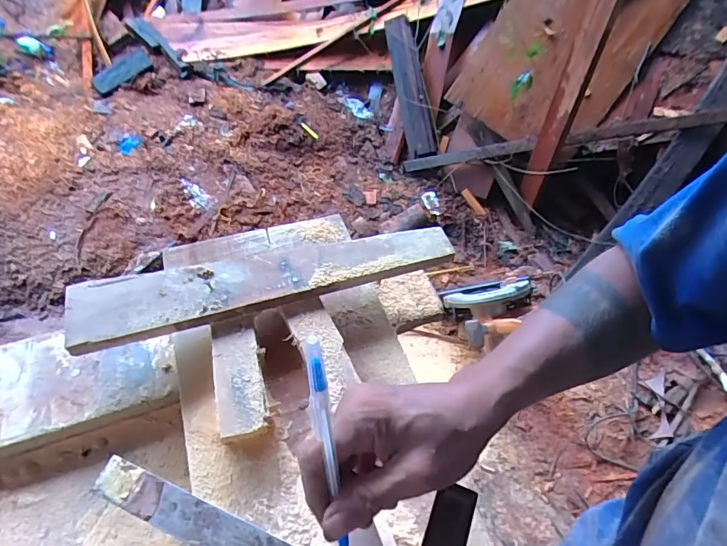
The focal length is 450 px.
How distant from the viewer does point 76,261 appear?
1.569 m

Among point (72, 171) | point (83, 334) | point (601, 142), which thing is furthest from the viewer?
point (72, 171)

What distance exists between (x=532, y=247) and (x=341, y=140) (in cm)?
84.2

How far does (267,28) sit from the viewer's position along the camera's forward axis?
2267mm

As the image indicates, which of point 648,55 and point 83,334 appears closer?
point 83,334

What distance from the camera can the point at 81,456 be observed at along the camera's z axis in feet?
1.471

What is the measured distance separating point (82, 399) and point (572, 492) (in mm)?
1208

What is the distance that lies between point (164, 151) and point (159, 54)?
28.95 inches

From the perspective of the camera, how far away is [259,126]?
1798 mm

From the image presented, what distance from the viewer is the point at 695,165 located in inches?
56.53

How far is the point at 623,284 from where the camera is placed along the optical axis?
0.348 meters

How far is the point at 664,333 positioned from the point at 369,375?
260 millimetres

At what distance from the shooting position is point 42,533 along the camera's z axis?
1.329 ft

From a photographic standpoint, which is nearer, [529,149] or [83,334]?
[83,334]

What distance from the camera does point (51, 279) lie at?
1.548m

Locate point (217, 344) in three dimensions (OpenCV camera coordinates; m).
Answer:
(-0.142, 0.069, 0.439)

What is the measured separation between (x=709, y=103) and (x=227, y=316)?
1755 mm

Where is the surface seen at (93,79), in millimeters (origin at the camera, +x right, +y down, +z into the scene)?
(-1287, -920, 2154)

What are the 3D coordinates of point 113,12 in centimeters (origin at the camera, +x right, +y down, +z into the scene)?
(-127.2, -132.2, 229.7)

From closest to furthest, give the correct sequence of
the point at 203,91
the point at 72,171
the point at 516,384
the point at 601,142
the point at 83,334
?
the point at 516,384 < the point at 83,334 < the point at 601,142 < the point at 72,171 < the point at 203,91

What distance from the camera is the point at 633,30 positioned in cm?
159.1

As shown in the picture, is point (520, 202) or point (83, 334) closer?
point (83, 334)

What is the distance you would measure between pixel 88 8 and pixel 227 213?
4.926ft
